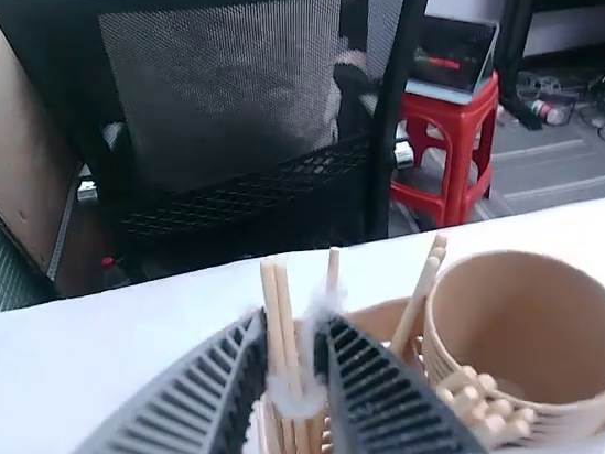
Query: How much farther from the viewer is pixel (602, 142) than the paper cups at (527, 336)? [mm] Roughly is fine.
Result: 1778 mm
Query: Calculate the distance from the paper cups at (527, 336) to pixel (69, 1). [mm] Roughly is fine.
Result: 483 mm
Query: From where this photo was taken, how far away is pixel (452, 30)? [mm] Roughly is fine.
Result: 1398 mm
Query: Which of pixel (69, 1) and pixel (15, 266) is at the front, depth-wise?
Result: Pixel (69, 1)
